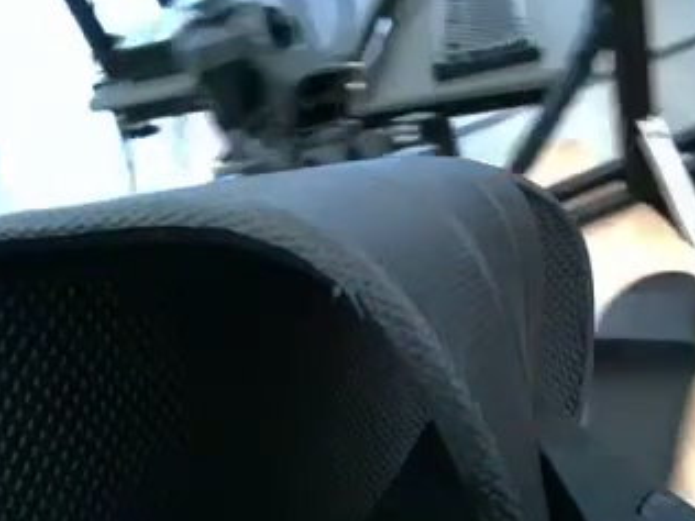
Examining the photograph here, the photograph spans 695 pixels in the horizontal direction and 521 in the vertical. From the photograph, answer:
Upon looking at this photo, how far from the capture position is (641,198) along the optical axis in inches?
31.35

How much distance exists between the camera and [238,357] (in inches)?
5.50

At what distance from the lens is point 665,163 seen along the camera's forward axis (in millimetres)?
732

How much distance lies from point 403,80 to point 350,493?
3.194ft

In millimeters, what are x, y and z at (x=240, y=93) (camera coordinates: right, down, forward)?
(-78, -125, 558)

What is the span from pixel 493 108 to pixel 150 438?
925 mm

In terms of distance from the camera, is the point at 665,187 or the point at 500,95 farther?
the point at 500,95

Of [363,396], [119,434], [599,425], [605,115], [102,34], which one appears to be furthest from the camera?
[102,34]

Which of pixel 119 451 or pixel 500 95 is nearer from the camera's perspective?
pixel 119 451

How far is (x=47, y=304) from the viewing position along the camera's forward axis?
0.396 feet

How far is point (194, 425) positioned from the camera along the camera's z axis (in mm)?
139

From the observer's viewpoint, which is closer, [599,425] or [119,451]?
[119,451]

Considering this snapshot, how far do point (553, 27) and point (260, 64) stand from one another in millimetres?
626

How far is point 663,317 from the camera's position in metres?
0.612

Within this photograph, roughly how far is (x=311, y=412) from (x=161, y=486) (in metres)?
0.033

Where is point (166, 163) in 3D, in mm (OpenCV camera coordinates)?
(-312, -168, 1311)

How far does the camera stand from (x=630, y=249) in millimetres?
750

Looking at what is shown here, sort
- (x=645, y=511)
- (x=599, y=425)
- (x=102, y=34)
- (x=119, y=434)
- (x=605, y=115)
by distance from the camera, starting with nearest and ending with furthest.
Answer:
(x=645, y=511) < (x=119, y=434) < (x=599, y=425) < (x=605, y=115) < (x=102, y=34)

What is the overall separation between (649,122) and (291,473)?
0.699m

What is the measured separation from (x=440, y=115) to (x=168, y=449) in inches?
36.66

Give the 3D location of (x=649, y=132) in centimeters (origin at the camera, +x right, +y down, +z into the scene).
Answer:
(32.5, -13.8, 73.6)

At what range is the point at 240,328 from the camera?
0.454 feet

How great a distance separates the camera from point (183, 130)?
1.264 metres
